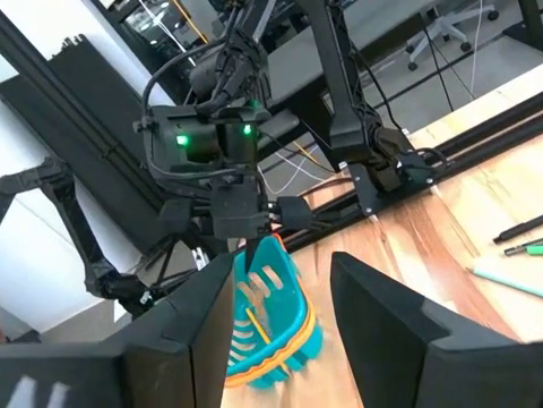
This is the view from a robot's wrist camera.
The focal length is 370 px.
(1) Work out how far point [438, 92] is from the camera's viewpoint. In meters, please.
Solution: 2.563
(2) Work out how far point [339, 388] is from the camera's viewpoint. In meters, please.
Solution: 0.455
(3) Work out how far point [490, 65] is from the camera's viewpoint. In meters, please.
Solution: 2.403
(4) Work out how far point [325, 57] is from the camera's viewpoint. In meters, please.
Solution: 0.554
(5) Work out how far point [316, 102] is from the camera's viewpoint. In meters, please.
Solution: 1.035
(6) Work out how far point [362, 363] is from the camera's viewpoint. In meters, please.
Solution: 0.085
